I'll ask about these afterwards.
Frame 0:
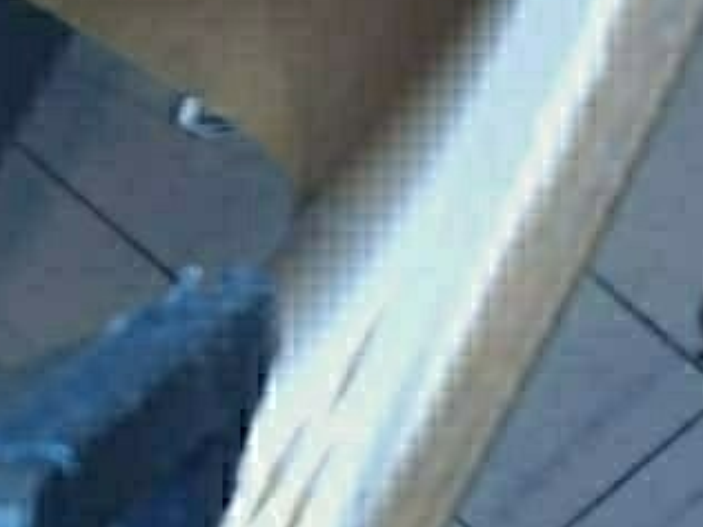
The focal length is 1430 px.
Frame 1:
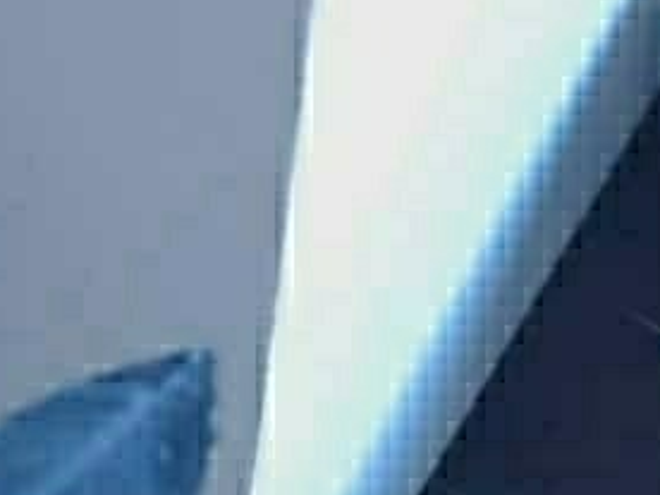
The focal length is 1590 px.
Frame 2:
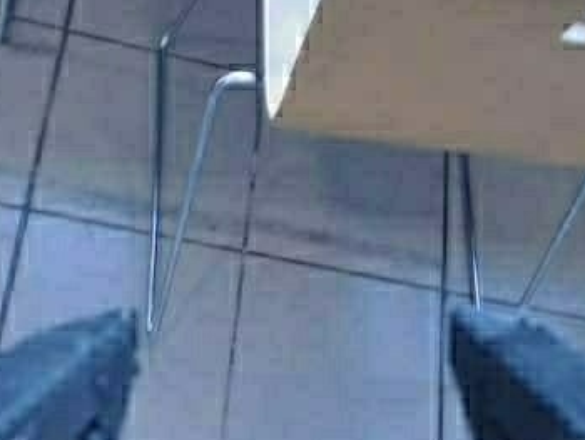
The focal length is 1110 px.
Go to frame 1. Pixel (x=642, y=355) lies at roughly 1502 mm from the camera.
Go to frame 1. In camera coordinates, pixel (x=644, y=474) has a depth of 1435 mm.
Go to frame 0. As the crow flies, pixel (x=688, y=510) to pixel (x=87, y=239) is 518 mm.
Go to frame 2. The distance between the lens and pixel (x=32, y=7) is 1476 mm.
